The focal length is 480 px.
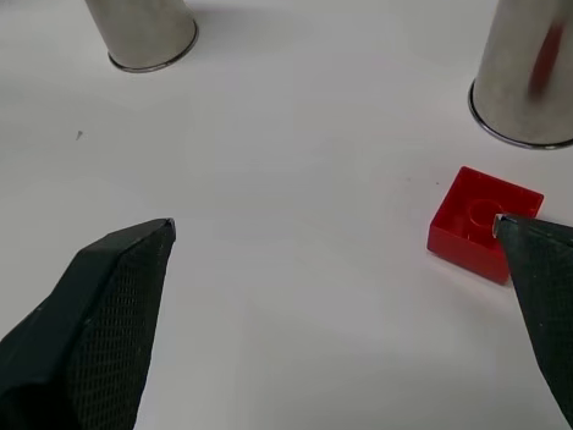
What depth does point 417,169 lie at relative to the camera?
0.720ft

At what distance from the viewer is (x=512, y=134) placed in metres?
0.22

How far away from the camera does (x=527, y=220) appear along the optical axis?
0.320 ft

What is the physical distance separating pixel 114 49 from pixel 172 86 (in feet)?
0.14

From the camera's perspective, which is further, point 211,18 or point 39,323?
point 211,18

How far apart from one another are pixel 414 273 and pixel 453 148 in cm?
6.9

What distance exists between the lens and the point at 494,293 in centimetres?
18.0

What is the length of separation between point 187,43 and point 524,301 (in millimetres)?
257

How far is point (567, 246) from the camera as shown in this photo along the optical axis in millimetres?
77

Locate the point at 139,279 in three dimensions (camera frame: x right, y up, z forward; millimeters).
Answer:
(-25, -11, 82)

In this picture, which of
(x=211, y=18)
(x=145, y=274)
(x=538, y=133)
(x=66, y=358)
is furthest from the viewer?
(x=211, y=18)

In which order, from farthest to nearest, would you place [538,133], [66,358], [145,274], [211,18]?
[211,18]
[538,133]
[145,274]
[66,358]

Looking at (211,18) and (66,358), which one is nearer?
(66,358)

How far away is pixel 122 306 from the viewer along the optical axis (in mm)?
74

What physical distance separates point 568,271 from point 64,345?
75 millimetres

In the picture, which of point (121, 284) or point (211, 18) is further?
point (211, 18)

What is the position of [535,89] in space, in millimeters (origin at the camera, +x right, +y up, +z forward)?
(103, 52, 195)

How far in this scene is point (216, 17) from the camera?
0.30 m

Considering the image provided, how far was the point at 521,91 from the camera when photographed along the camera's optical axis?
0.20 metres

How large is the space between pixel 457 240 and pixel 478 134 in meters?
0.07

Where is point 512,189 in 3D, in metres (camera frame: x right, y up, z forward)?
(0.085, 0.010, 0.180)

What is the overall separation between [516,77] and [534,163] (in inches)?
1.59

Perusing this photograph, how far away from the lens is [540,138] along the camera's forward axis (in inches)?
8.32
